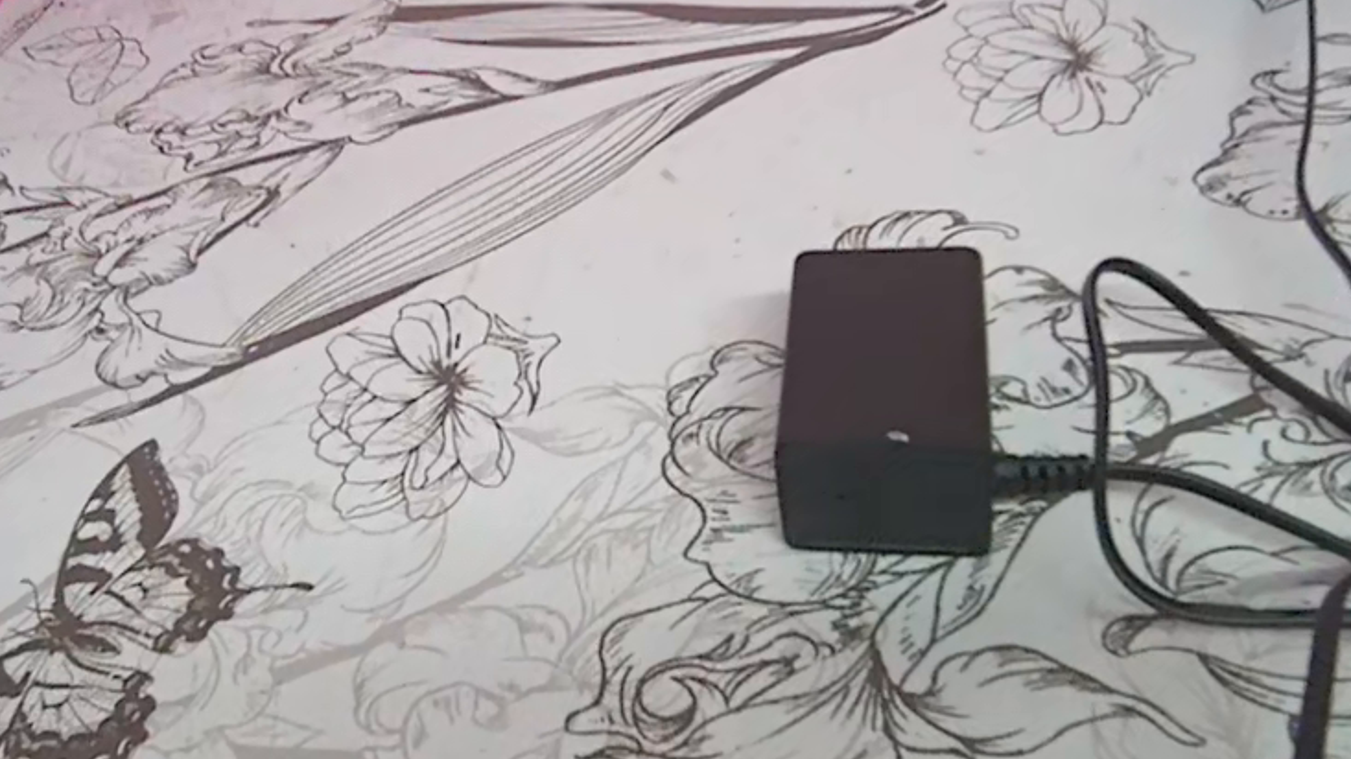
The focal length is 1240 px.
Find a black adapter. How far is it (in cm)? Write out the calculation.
Location: (883, 382)
Edge pixels: (883, 249), (883, 551)
Apparent size = 551 − 249 = 302 px
Actual size ≈ 5.3 cm
Distance from the camera = focal length × actual size ÷ apparent size = 1240 × 5.3 ÷ 302 = 21.8 cm
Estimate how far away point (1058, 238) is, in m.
0.264
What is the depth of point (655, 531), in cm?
23.0
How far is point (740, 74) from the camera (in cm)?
33.9
